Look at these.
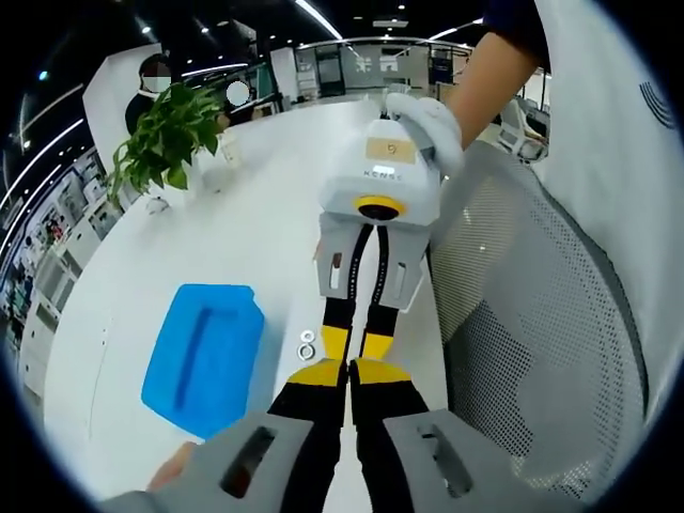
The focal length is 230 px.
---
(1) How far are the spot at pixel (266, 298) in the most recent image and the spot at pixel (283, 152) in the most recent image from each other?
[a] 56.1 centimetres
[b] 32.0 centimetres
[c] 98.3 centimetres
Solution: a
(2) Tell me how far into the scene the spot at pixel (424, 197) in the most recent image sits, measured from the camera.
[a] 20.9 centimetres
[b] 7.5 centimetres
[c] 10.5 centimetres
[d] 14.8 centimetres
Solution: c
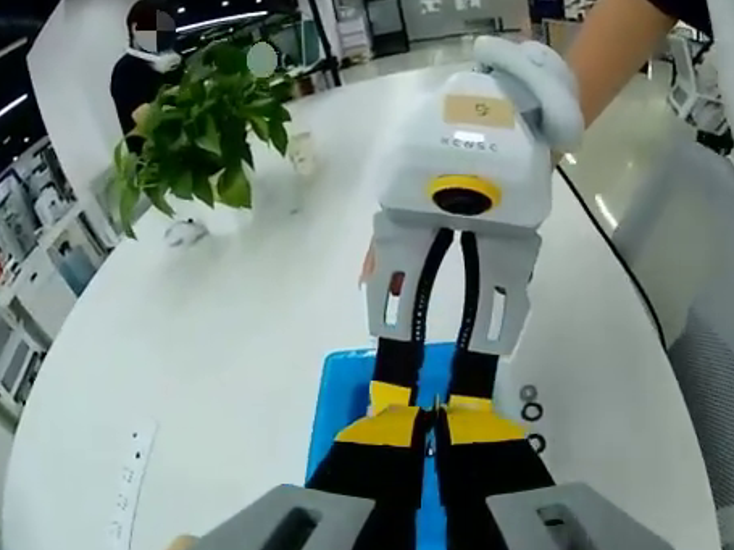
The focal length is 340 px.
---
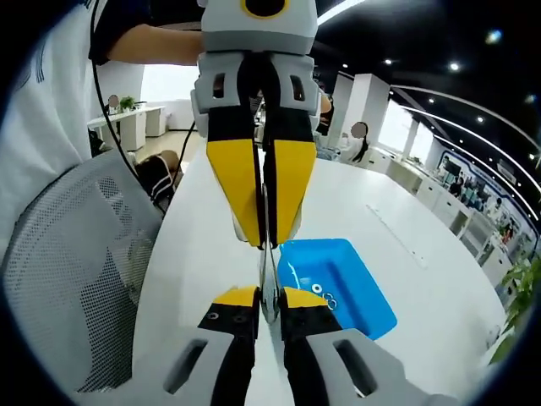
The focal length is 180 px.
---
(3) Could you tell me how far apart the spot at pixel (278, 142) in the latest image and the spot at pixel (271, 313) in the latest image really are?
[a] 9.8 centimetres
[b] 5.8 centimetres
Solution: a
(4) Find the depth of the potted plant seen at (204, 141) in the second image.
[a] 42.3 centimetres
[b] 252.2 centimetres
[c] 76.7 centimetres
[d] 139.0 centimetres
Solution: a
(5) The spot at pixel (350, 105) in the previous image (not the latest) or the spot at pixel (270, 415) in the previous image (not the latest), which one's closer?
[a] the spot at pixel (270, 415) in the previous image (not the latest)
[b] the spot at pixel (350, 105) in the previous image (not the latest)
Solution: a
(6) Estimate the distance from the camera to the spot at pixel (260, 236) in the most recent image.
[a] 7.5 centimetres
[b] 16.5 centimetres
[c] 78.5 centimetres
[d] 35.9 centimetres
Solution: a
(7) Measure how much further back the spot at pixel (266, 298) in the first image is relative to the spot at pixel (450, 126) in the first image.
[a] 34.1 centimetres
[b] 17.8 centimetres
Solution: b
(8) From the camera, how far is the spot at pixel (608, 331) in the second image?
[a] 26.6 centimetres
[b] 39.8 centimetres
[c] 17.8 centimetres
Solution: a
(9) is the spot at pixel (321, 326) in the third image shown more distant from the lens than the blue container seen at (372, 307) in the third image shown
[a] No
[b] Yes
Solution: a
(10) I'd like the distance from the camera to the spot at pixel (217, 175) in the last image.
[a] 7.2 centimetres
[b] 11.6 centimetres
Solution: a
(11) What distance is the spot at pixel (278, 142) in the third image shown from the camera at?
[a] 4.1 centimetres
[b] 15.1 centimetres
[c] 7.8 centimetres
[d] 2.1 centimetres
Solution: c
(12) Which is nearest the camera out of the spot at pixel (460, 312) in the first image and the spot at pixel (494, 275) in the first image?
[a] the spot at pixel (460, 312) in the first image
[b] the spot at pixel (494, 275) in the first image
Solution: b
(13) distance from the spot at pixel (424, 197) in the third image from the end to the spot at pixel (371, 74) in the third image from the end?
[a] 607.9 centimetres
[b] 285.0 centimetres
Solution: a
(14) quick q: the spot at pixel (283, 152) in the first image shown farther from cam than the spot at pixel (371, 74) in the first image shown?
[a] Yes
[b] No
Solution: b
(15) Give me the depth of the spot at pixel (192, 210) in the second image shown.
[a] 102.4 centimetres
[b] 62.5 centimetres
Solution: b
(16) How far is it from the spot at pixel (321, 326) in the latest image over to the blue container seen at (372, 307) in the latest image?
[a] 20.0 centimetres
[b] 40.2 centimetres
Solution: a
